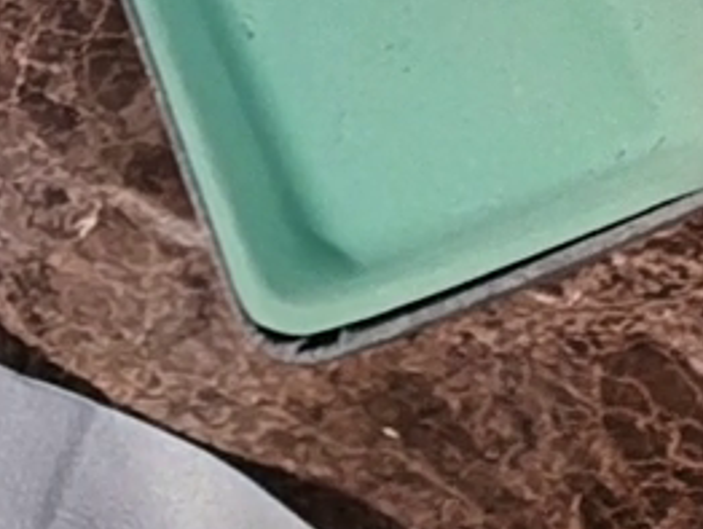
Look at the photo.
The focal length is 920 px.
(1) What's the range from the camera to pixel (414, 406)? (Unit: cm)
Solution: 11.5 centimetres.
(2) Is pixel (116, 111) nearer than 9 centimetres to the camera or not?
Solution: no
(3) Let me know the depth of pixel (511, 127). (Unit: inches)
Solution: Roughly 4.5 inches from the viewpoint.
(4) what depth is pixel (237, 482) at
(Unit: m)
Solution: Estimated at 0.116 metres.
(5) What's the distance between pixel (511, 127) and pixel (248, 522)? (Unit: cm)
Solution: About 6.0 centimetres apart.
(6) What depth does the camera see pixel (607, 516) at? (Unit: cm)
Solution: 11.0 centimetres or so.
